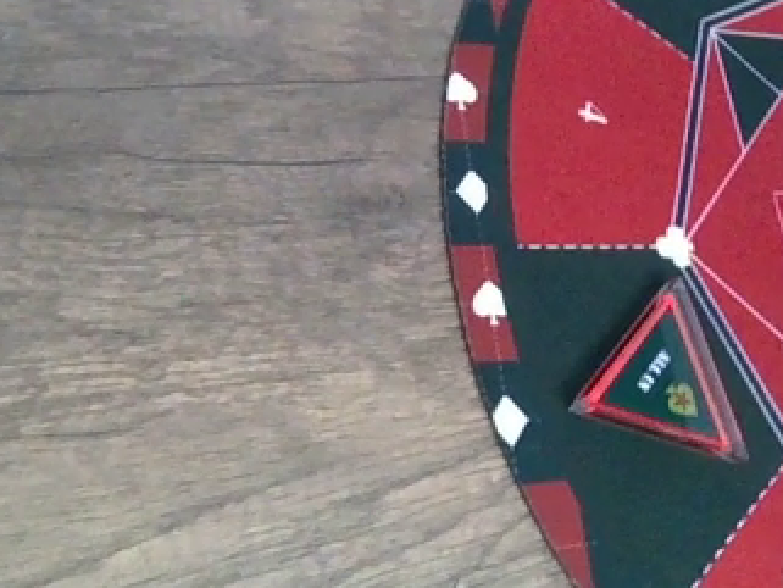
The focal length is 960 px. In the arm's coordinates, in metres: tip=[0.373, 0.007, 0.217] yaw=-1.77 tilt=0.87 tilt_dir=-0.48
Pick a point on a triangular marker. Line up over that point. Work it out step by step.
Triangular marker: at (659, 386)
Going straight down, the gripper lands at: (136, 583)
Error right in the image ~ 0.183 m
Error up in the image ~ 0.067 m
Image right, in the arm's axes = (cos(yaw), sin(yaw)) = (cos(-1.77), sin(-1.77)) = (-0.198, -0.980)
Image up, in the arm's axes = (-sin(yaw), cos(yaw)) = (0.980, -0.198)
Move = error right * image right + error up * image up = 0.183 * (-0.198, -0.980) + 0.067 * (0.980, -0.198) = (0.029, -0.193) m
New position = tip + move = (0.373, 0.007) + (0.029, -0.193) = (0.402, -0.186) m
Distance to move = sqrt(0.029**2 + (-0.193)**2) = 0.195 m
Already lined up (within 0.02 m)? 0.195 >= 0.02, so no
